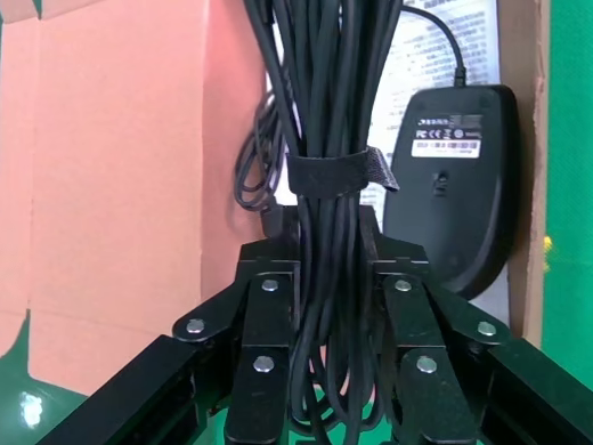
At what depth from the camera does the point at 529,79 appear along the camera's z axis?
0.213 metres

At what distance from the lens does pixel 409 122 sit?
238mm

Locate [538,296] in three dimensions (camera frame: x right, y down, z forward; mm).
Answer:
(103, 31, 209)

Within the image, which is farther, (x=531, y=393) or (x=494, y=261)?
(x=494, y=261)

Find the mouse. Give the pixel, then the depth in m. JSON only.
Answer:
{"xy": [454, 191], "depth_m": 0.222}

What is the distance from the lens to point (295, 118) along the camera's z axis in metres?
0.139

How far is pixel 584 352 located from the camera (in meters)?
0.209

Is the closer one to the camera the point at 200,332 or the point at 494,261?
the point at 200,332

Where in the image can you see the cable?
(329, 71)

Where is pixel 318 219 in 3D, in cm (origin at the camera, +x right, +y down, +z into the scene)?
(0.6, -0.1, 14.3)

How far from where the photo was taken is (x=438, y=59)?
0.778 feet

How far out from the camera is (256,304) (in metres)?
0.116

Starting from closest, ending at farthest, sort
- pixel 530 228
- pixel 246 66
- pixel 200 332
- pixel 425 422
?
pixel 425 422, pixel 200 332, pixel 530 228, pixel 246 66

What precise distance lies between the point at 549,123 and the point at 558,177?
0.077 feet

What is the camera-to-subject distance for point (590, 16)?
0.658 ft

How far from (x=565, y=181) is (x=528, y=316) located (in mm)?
59

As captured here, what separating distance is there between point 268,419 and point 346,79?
0.282ft

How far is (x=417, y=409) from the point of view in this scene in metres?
0.084

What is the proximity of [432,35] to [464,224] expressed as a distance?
9.4 cm
